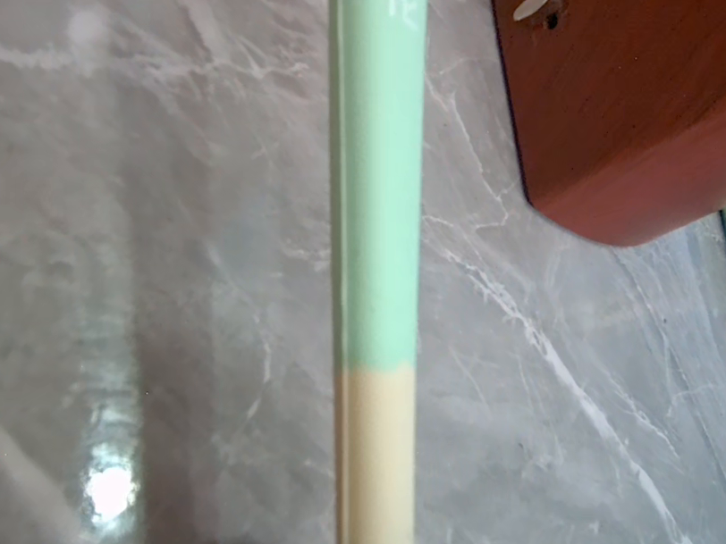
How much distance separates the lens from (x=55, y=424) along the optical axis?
0.09 meters

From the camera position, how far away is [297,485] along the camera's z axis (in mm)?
113

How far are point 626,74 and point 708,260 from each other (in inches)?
6.04

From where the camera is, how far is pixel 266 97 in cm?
12.8

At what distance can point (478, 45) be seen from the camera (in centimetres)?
18.7

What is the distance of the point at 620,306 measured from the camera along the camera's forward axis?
210 millimetres

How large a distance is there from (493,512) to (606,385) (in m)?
0.07

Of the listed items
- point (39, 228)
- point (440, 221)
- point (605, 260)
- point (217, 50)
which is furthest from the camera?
point (605, 260)

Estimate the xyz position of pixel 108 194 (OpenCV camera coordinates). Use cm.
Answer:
(-4.3, -1.2, 10.2)

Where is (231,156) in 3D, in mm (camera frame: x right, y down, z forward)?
(-26, -22, 119)

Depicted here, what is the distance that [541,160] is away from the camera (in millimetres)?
181

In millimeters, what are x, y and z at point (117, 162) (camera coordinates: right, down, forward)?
(-42, -18, 104)

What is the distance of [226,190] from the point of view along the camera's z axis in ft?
0.38

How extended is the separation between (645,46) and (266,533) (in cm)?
14.7

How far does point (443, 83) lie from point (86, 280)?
0.11 meters

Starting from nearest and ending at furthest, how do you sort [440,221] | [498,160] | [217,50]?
[217,50]
[440,221]
[498,160]

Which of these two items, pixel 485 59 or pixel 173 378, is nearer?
pixel 173 378

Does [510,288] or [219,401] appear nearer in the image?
[219,401]

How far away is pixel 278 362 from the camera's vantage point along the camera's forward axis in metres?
0.12

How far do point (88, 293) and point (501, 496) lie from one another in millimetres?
105

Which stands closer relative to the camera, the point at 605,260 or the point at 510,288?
the point at 510,288

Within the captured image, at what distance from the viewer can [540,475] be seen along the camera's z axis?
159mm
